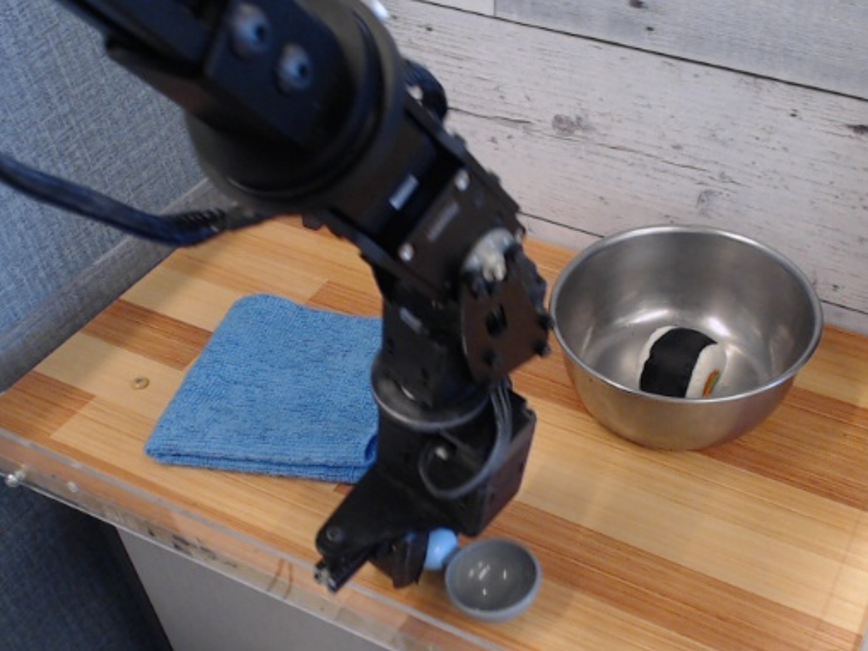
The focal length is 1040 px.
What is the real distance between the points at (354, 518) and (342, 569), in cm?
2.1
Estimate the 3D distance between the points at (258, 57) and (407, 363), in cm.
15.1
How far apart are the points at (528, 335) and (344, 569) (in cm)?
10.9
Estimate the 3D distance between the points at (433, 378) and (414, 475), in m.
0.055
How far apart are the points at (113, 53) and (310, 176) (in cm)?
4.0
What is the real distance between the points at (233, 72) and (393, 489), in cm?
20.5
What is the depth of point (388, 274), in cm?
31.9
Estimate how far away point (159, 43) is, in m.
0.177
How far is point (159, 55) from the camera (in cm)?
17.6
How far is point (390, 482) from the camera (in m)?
0.364
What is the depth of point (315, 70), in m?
0.194
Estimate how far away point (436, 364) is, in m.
0.311
